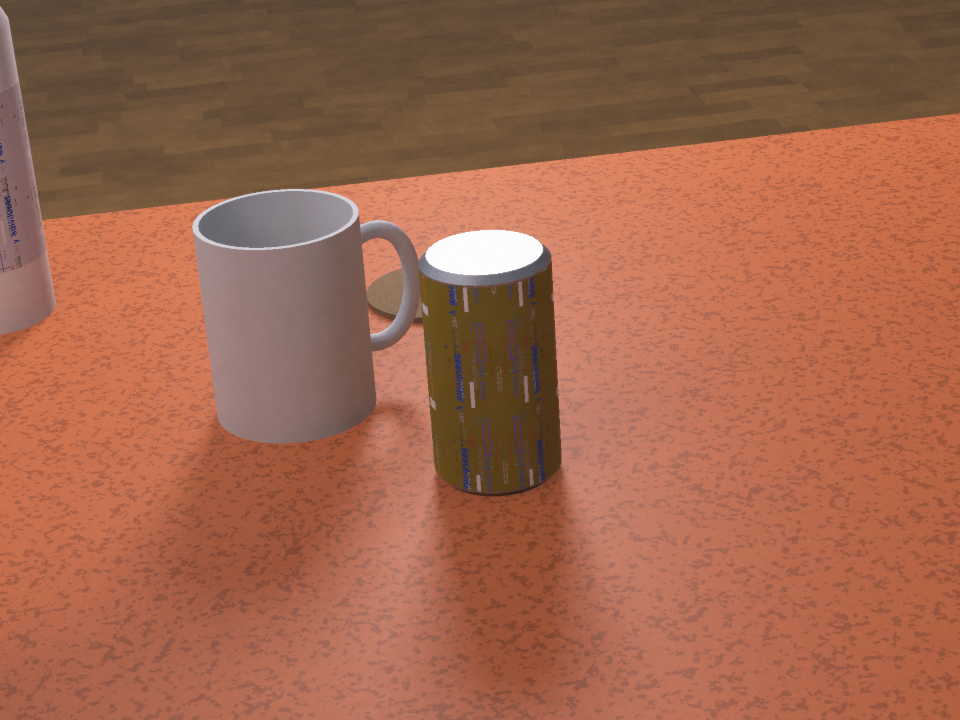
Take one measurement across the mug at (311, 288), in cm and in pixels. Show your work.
Real size ~ 14.0 cm
Edges: (298, 189), (330, 435)
Size in the image = sqrt((330 - 298)**2 + (435 - 189)**2) = 248 px
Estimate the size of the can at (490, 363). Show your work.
Real size ~ 13.3 cm
Edges: (483, 230), (497, 495)
Size in the image = sqrt((497 - 483)**2 + (495 - 230)**2) = 265 px
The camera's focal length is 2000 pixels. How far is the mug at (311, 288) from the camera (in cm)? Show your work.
Distance = focal length * real size / size in the image = 2000 * 14.0 / 248 = 112.9 cm
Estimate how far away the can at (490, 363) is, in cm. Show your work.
Distance = focal length * real size / size in the image = 2000 * 13.3 / 265 = 100.4 cm
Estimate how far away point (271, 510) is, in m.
1.016
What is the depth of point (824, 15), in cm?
406.9
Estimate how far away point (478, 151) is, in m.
3.446
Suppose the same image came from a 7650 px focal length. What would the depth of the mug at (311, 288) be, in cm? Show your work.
Distance = focal length * real size / size in the image = 7650 * 14.0 / 248 = 431.9 cm
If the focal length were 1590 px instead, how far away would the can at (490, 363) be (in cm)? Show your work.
Distance = focal length * real size / size in the image = 1590 * 13.3 / 265 = 79.8 cm
